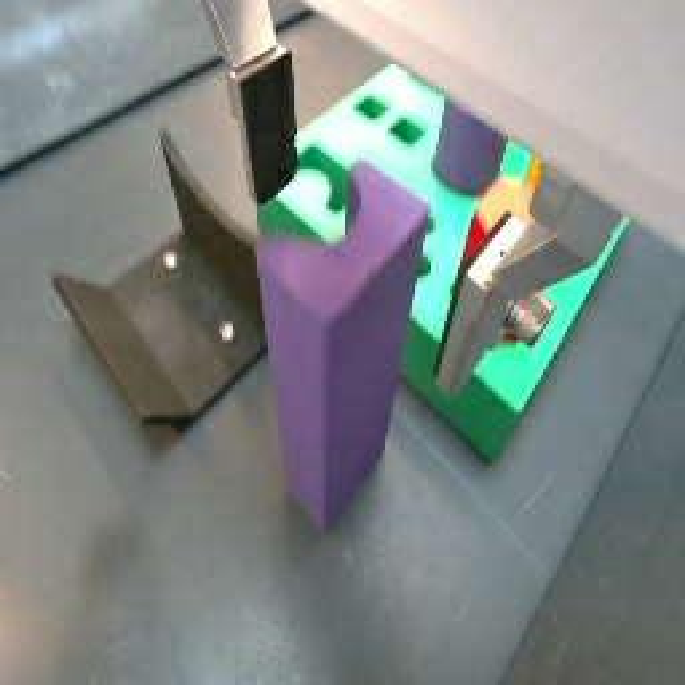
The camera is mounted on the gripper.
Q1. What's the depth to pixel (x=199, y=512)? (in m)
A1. Maybe 0.251 m.

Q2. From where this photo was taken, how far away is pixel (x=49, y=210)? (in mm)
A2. Roughly 369 mm from the viewpoint.

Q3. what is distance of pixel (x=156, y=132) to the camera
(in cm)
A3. Approximately 42.6 cm.

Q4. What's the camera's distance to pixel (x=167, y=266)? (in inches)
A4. Looks like 12.9 in.

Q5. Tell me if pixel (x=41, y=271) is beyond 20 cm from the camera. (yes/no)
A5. Yes

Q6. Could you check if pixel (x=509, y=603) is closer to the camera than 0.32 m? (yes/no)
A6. Yes

